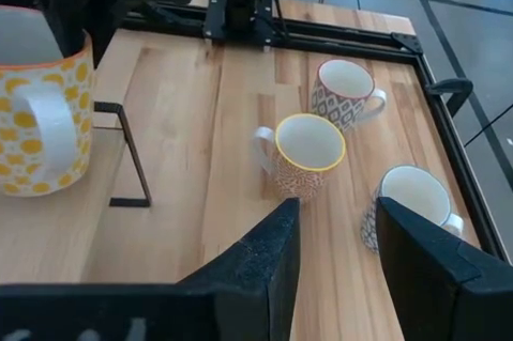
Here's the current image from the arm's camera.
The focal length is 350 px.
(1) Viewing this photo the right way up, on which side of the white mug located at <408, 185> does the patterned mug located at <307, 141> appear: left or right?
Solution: left
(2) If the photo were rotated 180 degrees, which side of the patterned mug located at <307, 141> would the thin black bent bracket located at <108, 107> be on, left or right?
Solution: right
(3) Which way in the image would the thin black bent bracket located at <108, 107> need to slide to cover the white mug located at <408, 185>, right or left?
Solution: right
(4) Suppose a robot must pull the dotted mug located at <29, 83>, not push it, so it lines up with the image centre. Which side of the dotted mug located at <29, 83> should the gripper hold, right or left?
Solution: right
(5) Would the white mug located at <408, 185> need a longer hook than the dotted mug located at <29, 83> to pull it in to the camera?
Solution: yes
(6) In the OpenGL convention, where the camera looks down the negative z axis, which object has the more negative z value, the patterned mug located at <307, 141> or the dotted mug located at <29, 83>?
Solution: the patterned mug
